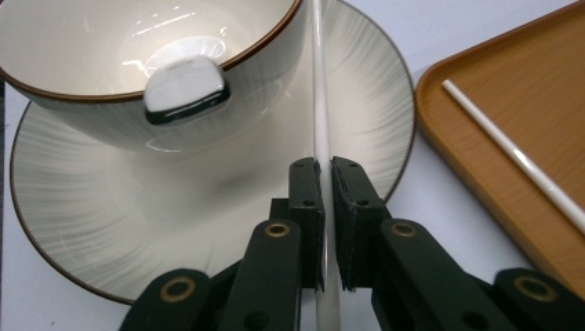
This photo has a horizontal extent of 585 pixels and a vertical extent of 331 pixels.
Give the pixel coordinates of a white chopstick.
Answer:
(320, 104)

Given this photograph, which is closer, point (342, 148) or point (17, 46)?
point (17, 46)

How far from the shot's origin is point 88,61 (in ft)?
0.381

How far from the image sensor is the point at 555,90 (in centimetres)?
15.7

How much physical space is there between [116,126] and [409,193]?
0.121m

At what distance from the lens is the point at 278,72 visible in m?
0.103

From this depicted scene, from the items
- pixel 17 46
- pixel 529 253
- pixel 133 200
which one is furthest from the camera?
pixel 133 200

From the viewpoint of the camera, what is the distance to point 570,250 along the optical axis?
0.119m

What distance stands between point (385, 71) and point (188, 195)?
0.110 m

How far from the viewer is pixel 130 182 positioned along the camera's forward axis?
14.3 cm

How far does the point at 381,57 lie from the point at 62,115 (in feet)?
0.432

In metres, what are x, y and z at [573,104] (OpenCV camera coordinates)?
(0.145, -0.031, 0.152)

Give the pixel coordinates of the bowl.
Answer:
(138,62)

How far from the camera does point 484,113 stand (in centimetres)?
15.3

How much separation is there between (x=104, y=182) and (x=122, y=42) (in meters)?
0.065

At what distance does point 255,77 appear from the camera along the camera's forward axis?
9.4 centimetres

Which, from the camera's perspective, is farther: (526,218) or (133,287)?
(526,218)

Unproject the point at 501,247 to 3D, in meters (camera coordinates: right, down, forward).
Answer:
(0.088, 0.035, 0.124)

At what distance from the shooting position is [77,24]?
115 millimetres
